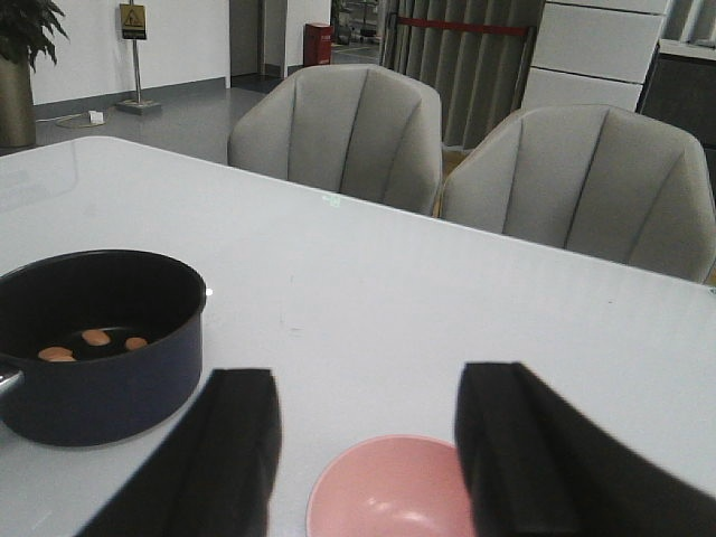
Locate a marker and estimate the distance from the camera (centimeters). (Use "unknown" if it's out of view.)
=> unknown
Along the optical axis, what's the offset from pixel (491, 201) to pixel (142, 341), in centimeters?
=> approximately -54.4 centimeters
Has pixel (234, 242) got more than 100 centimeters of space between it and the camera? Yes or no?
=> no
